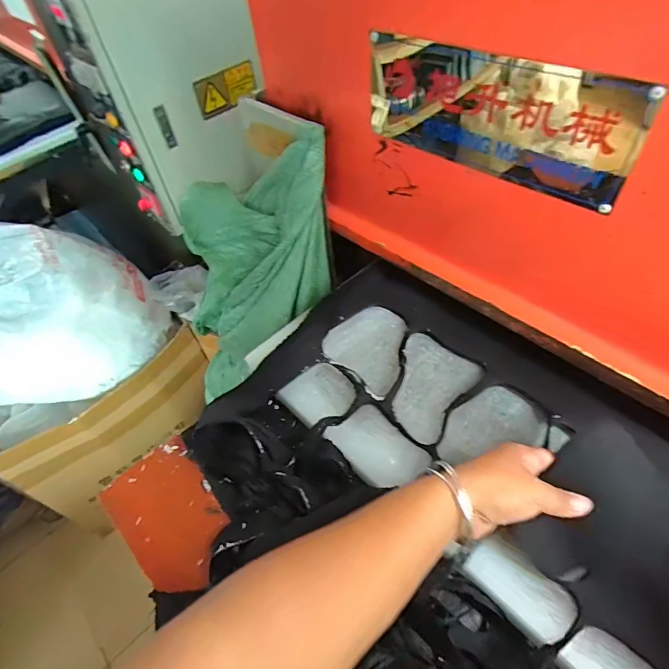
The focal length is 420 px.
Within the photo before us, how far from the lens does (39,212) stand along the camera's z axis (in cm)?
224.6

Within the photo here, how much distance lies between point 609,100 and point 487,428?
1.062 feet

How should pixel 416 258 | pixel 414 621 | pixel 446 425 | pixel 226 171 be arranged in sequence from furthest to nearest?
pixel 226 171 > pixel 416 258 > pixel 446 425 > pixel 414 621

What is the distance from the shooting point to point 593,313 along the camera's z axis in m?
0.434

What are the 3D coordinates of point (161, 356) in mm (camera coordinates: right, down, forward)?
(-482, 61, 1178)

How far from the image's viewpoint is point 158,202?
1.017 m

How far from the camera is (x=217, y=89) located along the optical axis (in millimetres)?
904

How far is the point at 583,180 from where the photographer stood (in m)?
0.362

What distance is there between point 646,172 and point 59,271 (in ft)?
3.690

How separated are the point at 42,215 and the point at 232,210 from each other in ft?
7.357

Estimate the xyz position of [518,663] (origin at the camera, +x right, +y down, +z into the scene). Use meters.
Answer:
(0.159, 0.284, 0.363)

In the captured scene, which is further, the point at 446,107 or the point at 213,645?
the point at 446,107

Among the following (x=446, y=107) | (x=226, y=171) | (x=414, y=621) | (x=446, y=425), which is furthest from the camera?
(x=226, y=171)

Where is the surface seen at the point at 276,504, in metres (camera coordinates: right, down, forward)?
(-0.060, 0.176, 0.436)

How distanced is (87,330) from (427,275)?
96.3 centimetres

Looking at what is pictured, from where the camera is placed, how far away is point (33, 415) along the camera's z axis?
1.118m

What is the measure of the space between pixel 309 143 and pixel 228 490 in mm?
429

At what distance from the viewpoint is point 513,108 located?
1.208 ft

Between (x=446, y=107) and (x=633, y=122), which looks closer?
(x=633, y=122)

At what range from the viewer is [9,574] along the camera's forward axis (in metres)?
1.296

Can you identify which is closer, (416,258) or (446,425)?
(446,425)

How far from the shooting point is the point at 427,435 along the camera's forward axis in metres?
0.472

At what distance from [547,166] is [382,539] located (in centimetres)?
34.3
